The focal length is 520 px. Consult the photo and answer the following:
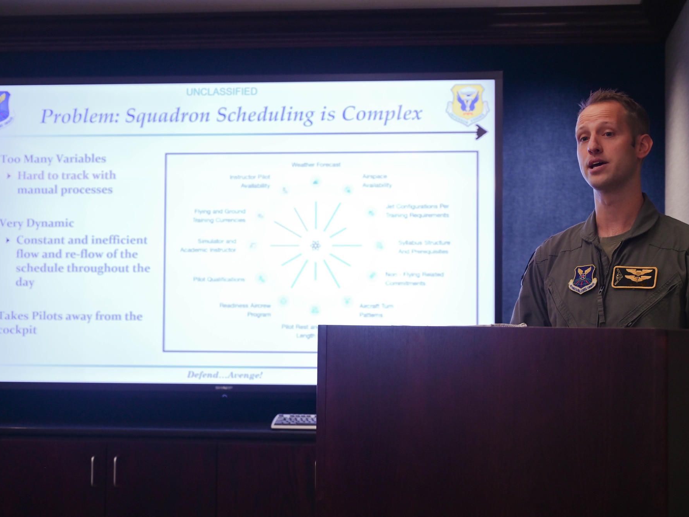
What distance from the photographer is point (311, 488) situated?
2.16m

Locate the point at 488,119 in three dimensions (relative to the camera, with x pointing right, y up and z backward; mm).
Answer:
(682, 657, -2458)

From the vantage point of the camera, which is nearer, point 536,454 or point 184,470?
point 536,454

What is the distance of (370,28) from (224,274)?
1499 millimetres

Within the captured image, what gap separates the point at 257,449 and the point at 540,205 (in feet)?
5.96

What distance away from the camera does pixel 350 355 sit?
819 millimetres

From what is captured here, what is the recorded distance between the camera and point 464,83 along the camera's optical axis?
8.13ft

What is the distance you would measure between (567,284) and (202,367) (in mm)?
1677

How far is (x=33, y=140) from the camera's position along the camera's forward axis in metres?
2.63

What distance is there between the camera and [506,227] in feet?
8.83

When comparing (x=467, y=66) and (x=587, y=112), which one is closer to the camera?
(x=587, y=112)

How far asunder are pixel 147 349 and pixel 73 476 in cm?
60

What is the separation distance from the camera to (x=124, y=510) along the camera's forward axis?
2253mm

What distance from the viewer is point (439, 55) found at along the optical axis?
2772 millimetres

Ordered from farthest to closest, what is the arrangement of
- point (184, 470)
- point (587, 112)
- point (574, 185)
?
point (574, 185) → point (184, 470) → point (587, 112)

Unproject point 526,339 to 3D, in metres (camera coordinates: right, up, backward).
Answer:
(0.27, -0.12, -0.77)

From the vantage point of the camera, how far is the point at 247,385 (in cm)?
245

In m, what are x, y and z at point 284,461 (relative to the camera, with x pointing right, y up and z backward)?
(-0.25, -0.85, -2.18)

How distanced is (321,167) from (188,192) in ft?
2.15

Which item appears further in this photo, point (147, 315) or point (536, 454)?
point (147, 315)

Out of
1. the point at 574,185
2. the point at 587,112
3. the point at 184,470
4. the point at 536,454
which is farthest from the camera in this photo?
the point at 574,185

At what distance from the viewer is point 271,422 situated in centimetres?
237

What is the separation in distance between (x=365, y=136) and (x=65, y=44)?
1776 mm
